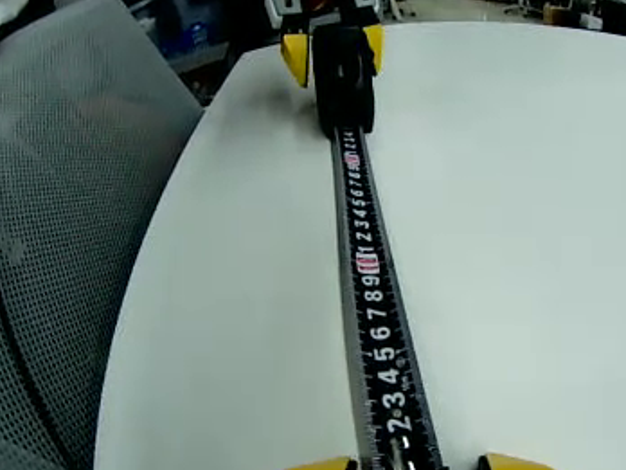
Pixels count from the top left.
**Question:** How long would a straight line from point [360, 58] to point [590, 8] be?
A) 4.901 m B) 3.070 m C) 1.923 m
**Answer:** A) 4.901 m

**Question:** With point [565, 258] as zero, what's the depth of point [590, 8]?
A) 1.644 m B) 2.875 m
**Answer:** B) 2.875 m

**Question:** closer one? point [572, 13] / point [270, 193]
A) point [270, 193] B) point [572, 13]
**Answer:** A) point [270, 193]

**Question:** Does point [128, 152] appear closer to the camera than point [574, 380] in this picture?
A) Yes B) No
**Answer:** B) No

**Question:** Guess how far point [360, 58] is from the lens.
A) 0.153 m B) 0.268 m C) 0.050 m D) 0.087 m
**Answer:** B) 0.268 m

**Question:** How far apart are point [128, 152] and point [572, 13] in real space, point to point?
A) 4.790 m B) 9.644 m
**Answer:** A) 4.790 m

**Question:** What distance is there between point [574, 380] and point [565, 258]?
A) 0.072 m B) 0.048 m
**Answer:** A) 0.072 m

